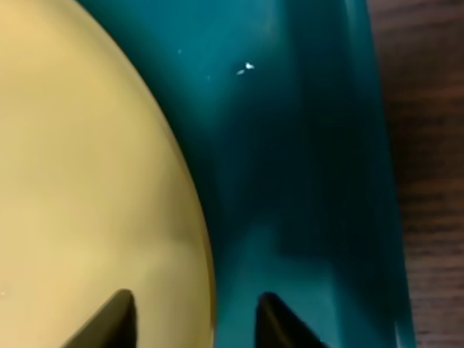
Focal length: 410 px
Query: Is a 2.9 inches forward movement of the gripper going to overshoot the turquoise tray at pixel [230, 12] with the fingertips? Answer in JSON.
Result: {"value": true}
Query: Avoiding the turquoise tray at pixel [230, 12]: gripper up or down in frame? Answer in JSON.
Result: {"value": "down"}
